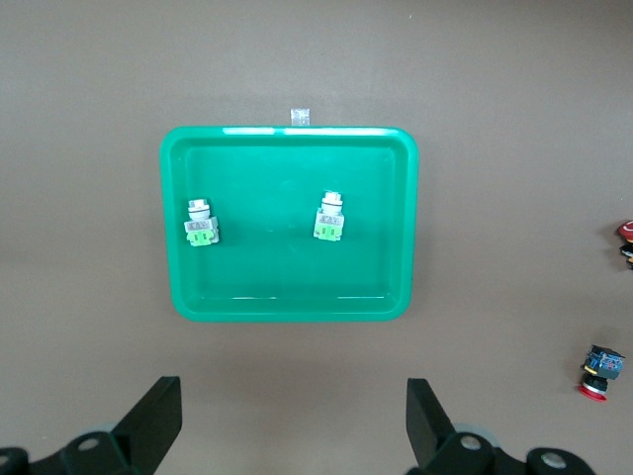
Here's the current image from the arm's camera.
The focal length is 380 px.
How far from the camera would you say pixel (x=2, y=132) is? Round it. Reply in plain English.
About 20 in.
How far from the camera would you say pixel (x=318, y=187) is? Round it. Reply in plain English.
About 21 in.
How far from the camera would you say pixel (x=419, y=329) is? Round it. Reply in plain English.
About 23 in.
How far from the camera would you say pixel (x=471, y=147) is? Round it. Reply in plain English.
About 21 in.
